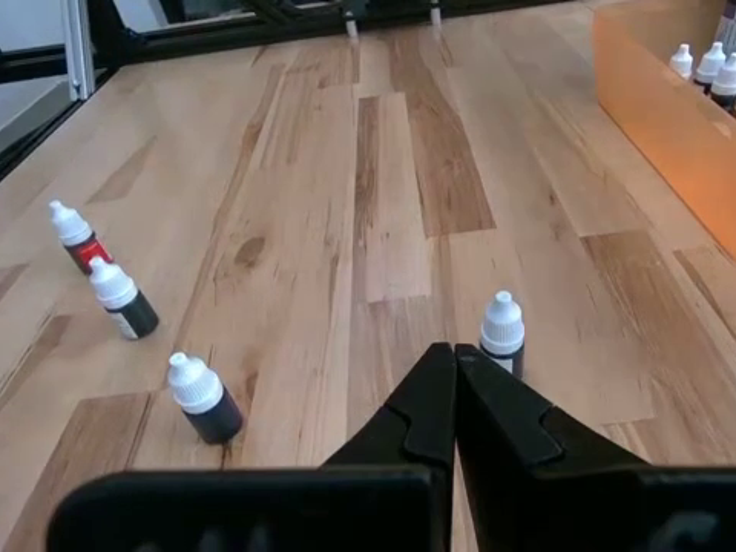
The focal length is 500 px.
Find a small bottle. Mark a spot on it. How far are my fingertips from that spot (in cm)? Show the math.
Where the fingertips would meet: pixel (453, 363), depth ≈ 10.9 cm
Small bottle: pixel (123, 301), depth ≈ 25.2 cm
Ahead = object depth − fingertip depth = 25.2 − 10.9 = 14.3 cm
Right of the fingertips ≈ -15.2 cm
Down from the fingertips ≈ -0.7 cm
Total distance = √(ahead² + right² + down²) = √(14.3² + (-15.2)² + (-0.7)²) = 20.9 cm
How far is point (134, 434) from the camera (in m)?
0.222
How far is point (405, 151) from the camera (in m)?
0.389
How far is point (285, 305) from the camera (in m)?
0.274
